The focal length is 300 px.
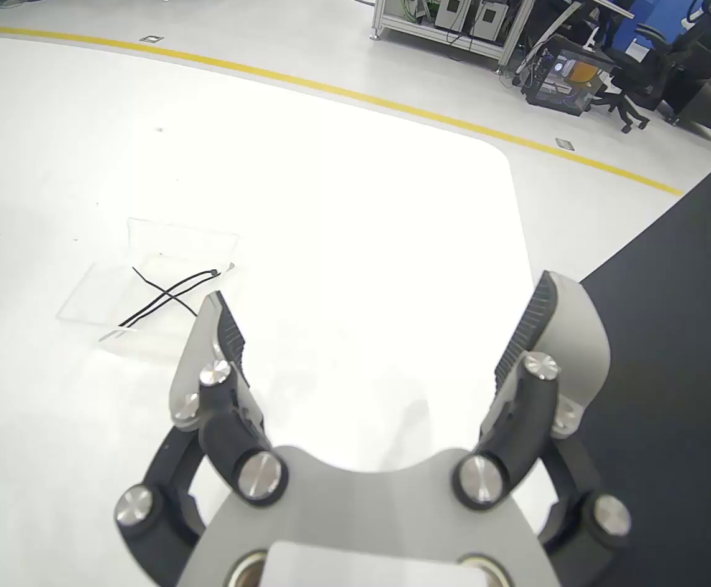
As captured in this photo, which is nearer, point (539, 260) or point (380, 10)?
point (539, 260)

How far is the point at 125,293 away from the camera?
24.2 centimetres

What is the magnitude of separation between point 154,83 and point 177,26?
2.989 m

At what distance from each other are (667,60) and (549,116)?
96.5 cm

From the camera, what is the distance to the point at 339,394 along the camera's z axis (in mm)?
226

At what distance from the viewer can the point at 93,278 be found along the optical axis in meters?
0.245

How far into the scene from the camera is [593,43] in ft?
7.106

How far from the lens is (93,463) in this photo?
0.181 m

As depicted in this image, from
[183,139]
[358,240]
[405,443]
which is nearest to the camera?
[405,443]

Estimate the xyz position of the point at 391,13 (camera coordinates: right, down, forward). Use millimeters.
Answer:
(333, -2555, 2406)

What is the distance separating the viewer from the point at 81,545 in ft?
0.521

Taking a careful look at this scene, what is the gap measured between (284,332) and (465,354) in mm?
156

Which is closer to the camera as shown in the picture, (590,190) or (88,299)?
(88,299)

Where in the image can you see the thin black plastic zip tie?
[168, 296]

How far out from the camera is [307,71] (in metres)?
2.071

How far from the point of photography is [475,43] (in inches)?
94.65

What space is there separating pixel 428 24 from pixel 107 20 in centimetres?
293.0

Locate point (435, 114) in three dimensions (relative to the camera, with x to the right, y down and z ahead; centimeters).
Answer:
(58.0, -126.9, 197.4)
